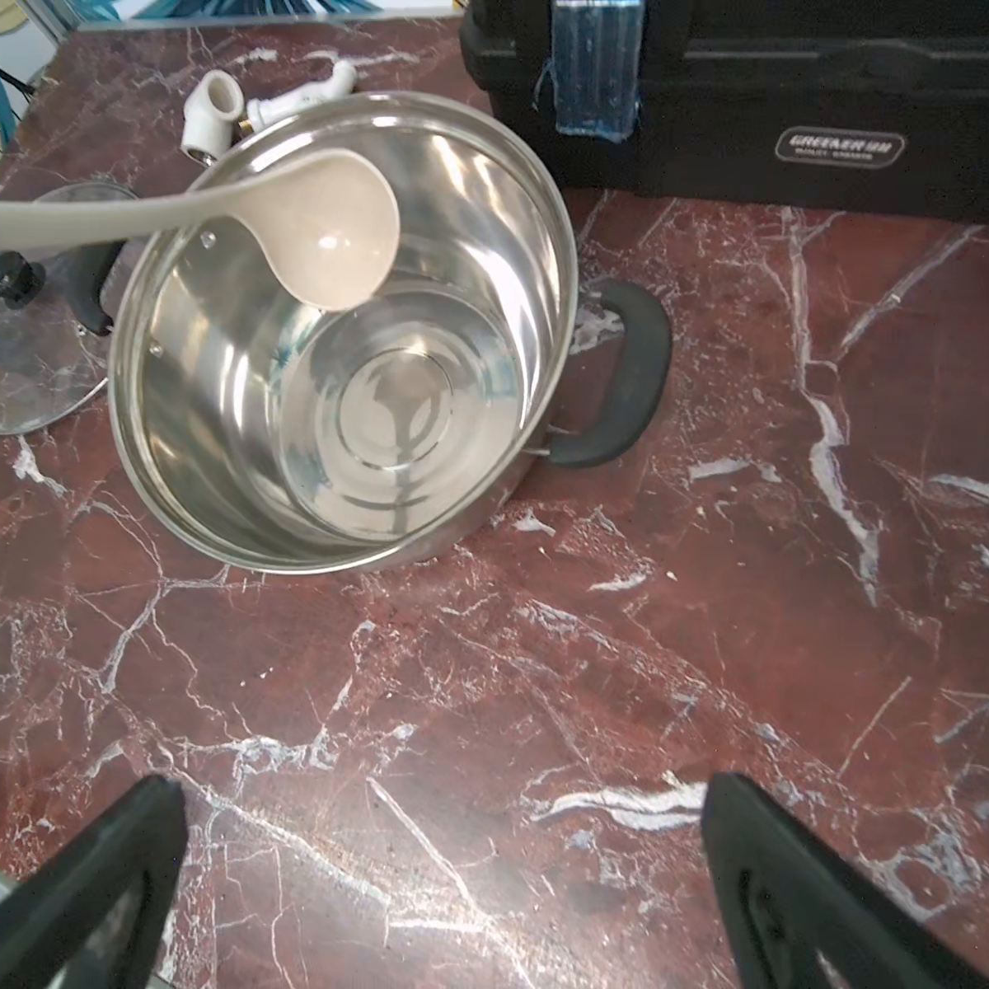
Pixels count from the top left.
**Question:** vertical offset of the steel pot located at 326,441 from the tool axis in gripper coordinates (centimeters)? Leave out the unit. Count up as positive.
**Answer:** -6.5

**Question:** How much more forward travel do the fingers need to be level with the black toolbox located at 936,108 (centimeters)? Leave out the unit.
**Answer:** 26.0

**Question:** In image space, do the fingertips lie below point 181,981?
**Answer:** Nope.

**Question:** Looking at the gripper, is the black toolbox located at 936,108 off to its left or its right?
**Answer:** right

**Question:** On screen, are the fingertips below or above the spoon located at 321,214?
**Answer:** Below.

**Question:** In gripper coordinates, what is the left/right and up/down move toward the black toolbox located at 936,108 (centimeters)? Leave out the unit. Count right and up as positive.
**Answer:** [+24.3, +12.1]

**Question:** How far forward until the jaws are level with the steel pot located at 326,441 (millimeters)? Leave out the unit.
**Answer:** 310

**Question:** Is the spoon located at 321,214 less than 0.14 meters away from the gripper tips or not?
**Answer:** Nope.

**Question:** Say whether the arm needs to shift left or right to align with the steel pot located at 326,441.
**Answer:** left

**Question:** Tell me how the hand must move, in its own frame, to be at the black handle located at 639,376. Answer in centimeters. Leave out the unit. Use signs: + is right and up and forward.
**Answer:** [+8.2, +2.3, +16.2]

